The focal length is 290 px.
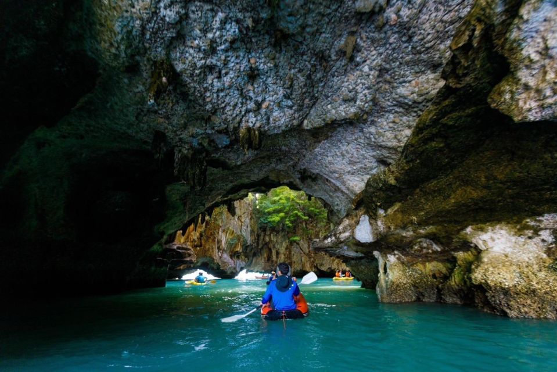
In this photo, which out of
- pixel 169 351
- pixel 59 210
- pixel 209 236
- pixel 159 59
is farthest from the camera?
pixel 209 236

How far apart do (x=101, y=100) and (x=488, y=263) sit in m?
10.4

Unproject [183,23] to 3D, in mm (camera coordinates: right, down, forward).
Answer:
(-1982, -3377, 6055)

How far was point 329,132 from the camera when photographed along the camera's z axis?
359 inches

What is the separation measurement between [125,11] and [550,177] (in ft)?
28.8

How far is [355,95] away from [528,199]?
14.7 feet

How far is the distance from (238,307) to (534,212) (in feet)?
28.9

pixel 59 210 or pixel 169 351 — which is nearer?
pixel 169 351

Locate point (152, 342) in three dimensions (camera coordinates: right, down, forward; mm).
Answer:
(-2375, 2939, 5484)

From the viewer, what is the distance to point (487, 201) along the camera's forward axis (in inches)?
262

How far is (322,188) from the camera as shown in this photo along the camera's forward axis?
13.2 m

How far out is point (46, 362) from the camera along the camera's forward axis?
172 inches

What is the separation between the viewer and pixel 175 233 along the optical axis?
20.0 meters

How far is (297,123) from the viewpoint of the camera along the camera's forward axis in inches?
347

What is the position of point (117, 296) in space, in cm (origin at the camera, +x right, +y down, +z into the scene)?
(-795, 544, 1438)

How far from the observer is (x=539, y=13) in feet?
12.8

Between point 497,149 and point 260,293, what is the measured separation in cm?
1309

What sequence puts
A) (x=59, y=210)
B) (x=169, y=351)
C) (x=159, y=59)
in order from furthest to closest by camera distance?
(x=59, y=210) > (x=159, y=59) > (x=169, y=351)

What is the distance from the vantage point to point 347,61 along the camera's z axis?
275 inches

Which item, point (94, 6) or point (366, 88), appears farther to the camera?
point (366, 88)

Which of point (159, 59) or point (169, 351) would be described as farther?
point (159, 59)

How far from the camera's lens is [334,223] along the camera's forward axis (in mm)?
15078

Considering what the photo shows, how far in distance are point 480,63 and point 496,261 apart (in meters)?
4.84
